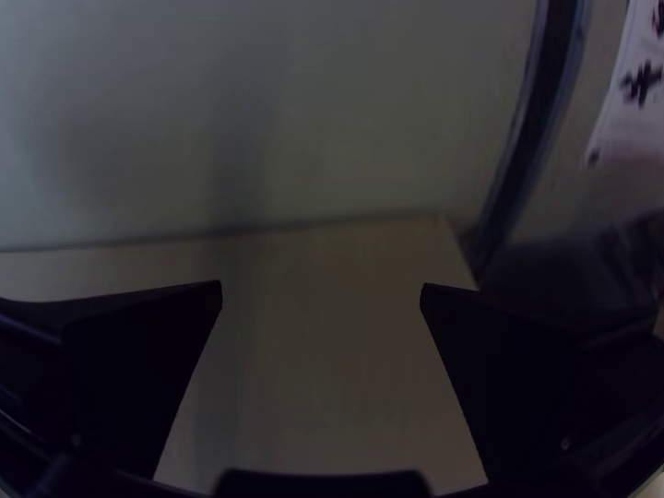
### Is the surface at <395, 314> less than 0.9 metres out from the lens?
Yes.

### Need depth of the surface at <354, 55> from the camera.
0.335 metres.

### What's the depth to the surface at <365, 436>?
0.327 metres.

